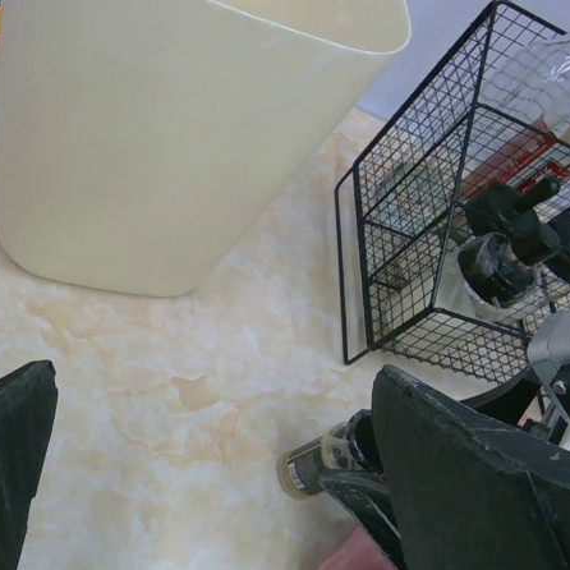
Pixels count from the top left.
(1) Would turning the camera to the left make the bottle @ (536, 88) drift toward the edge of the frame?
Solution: yes
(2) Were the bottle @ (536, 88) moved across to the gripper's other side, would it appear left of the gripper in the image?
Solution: yes
